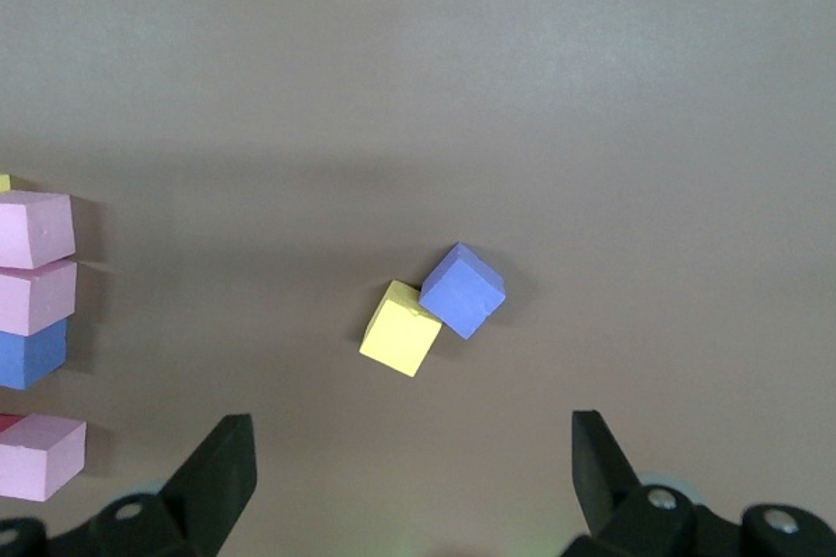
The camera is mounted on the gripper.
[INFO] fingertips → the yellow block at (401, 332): 35.6 cm
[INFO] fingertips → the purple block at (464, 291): 33.9 cm
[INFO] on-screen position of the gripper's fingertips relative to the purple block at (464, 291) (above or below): below
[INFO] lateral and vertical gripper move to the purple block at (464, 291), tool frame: right by 2.7 cm; down by 4.1 cm
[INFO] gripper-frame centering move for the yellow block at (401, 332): left by 3.3 cm; down by 8.4 cm
